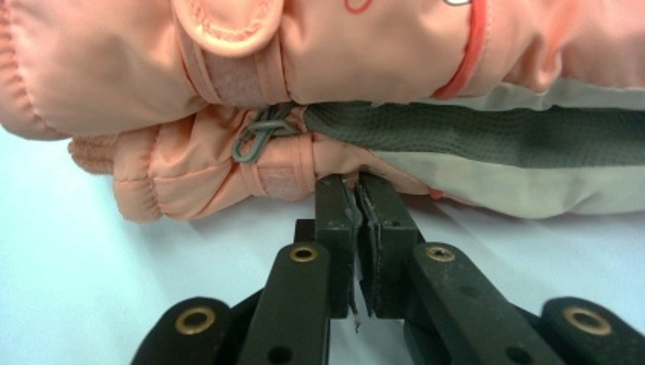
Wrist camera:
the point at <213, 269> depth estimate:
12.7 centimeters.
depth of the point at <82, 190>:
15.8 centimeters.
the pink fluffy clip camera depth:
Not visible.
